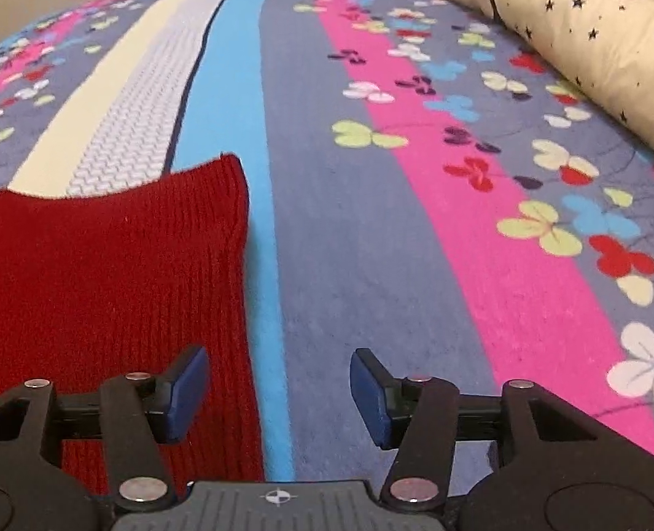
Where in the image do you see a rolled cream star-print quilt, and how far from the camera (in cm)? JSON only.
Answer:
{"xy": [592, 19], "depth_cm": 50.7}

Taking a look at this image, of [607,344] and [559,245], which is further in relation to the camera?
[559,245]

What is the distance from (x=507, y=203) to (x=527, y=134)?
0.513 feet

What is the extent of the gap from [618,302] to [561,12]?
1.635ft

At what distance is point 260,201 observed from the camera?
37.6 centimetres

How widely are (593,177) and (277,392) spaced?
385 millimetres

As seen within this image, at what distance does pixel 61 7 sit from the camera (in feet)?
5.01

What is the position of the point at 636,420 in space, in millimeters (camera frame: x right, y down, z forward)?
(194, 97, 226)

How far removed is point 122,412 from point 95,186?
15.47 inches

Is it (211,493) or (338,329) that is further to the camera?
(338,329)

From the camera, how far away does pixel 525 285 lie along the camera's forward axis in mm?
308

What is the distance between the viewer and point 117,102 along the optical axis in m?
0.55

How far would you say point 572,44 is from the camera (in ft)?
1.78

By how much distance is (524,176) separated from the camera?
41.1 centimetres

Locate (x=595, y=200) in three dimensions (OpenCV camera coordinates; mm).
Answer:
(261, -59, 387)

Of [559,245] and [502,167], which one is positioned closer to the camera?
[559,245]

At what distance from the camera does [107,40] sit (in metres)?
0.80

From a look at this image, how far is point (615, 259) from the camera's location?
1.072 ft

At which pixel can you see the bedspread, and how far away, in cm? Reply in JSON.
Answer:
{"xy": [407, 204], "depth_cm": 37.3}
